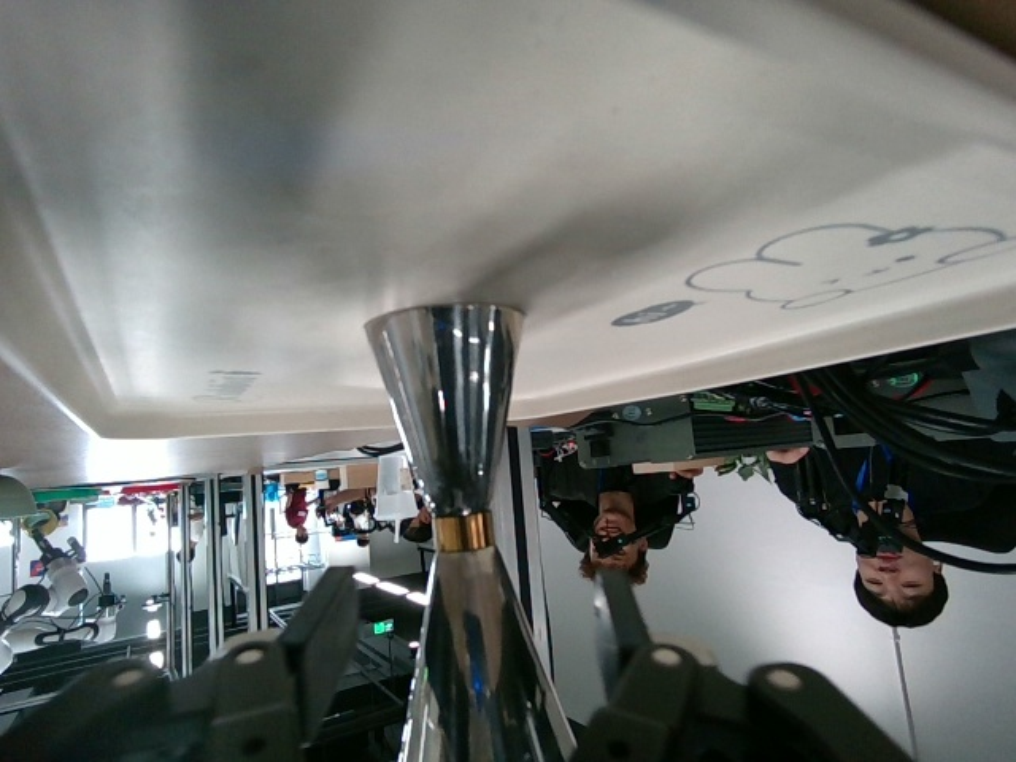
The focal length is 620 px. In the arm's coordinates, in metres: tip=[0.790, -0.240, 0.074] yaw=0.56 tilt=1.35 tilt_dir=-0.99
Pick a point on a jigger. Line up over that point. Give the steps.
Jigger: at (450, 478)
Spot straight below the gripper: (448, 336)
Gap right in the picture ≈ -0.002 m
Gap up in the picture ≈ 0.020 m (measured in the arm's xy plane; from this camera angle, the point appears below the landing spot)
Picture right, in the arm's axes = (cos(yaw), sin(yaw)) = (cos(0.56), sin(0.56)) = (0.847, 0.531)
Picture up, in the arm's axes = (-sin(yaw), cos(yaw)) = (-0.531, 0.847)
Move = gap right * picture right + gap up * picture up = -0.002 * (0.847, 0.531) + 0.020 * (-0.531, 0.847) = (-0.012, 0.016) m
New position = tip + move = (0.790, -0.240) + (-0.012, 0.016) = (0.778, -0.224) m
Length of the move = sqrt((-0.012)^2 + 0.016^2) = 0.02000 m
Lined up to begin with (within 0.02 m)? 0.02000 >= 0.02, so no
